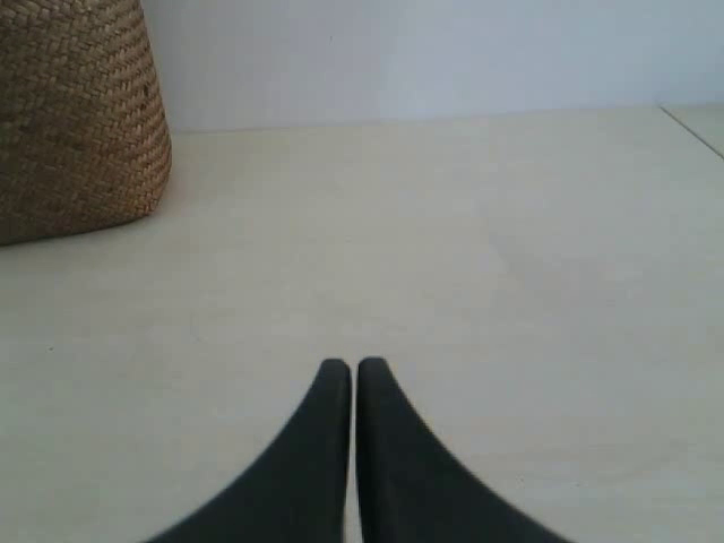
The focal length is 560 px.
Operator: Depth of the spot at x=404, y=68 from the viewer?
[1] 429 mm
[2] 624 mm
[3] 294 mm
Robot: [2] 624 mm
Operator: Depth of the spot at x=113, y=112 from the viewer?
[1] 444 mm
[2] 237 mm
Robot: [1] 444 mm
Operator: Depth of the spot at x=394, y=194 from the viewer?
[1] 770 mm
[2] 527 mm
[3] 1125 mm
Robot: [2] 527 mm
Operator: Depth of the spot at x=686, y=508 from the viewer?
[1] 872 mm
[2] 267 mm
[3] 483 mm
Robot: [2] 267 mm
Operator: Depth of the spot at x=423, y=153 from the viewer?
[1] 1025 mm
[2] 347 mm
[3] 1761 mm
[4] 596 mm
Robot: [4] 596 mm
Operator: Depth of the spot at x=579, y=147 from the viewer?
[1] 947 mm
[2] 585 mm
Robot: [2] 585 mm
